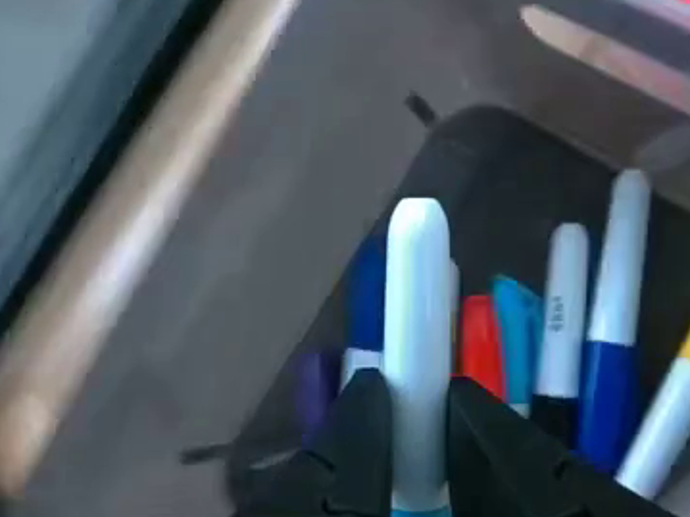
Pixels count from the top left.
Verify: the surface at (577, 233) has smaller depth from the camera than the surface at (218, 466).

yes

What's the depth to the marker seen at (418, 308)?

4.0 in

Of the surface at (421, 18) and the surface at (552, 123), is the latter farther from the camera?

yes

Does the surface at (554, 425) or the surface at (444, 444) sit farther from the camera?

the surface at (554, 425)

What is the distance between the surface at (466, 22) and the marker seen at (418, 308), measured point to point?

3.9 in

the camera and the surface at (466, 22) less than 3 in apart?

no

